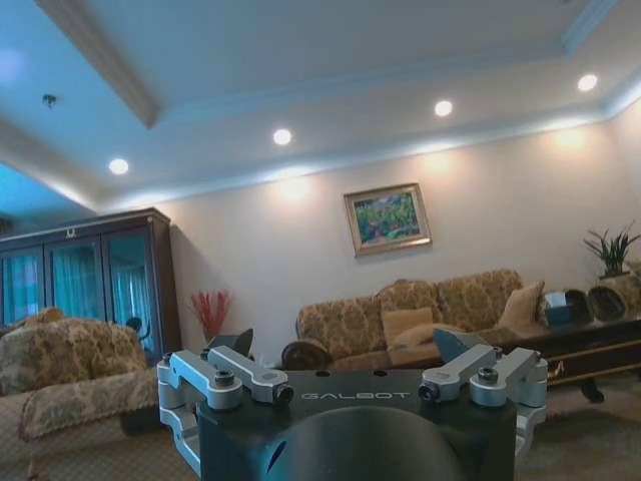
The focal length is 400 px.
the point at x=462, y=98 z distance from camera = 371.1 centimeters
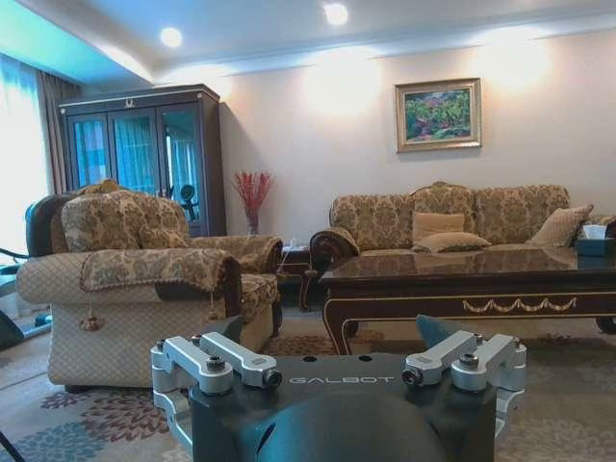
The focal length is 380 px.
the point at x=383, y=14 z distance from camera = 341.0 centimeters
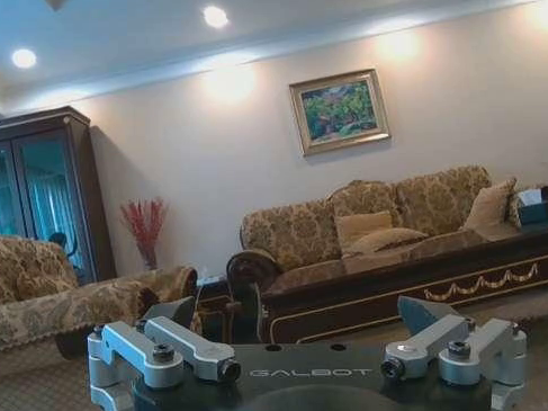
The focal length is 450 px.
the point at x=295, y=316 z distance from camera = 169.3 centimeters
